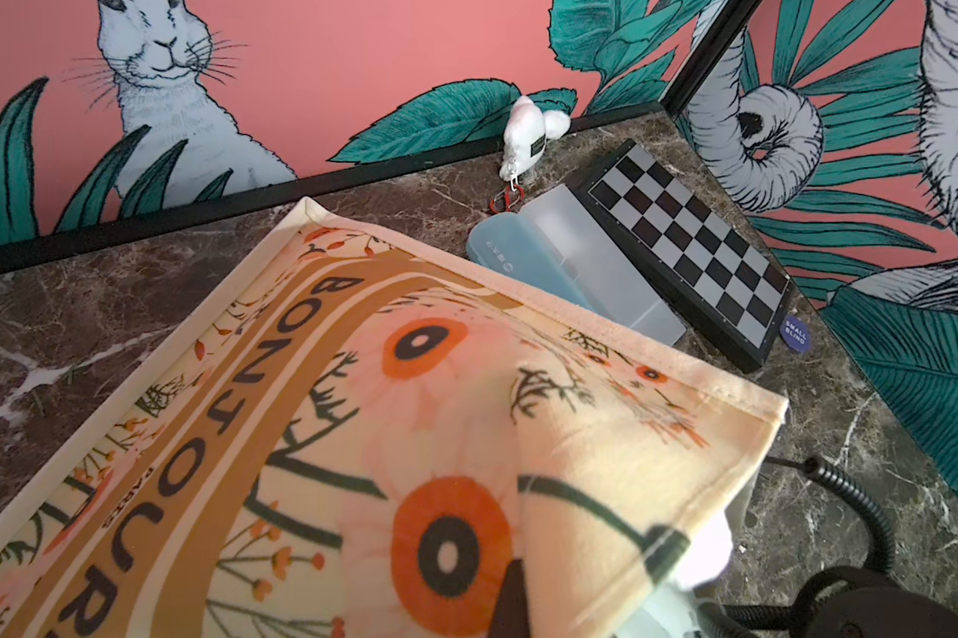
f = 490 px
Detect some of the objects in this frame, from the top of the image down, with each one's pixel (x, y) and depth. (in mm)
1. white bird figurine: [528, 128]; 540 mm
2. black white chessboard: [730, 291]; 584 mm
3. purple round object: [793, 331]; 631 mm

